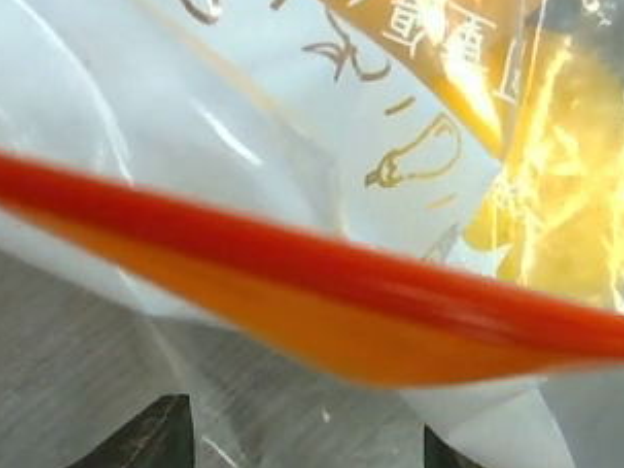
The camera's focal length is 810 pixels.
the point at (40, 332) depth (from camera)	192 mm.
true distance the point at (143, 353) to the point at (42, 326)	25 mm.
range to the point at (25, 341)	190 mm.
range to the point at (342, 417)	212 mm.
